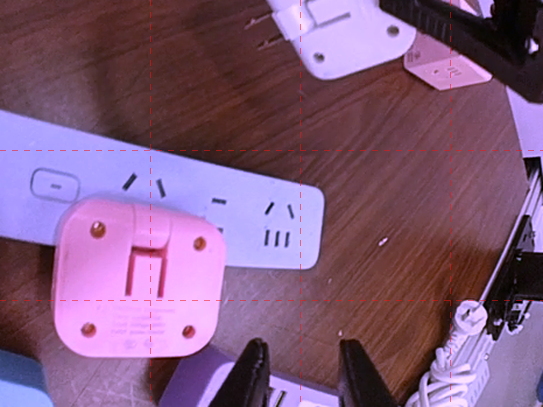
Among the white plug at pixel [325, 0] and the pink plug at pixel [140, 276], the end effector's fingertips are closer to the pink plug.
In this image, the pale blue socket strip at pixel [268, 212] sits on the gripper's left.
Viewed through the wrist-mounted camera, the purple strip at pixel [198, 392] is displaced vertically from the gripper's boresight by eight centimetres down.
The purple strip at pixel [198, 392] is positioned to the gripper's left.
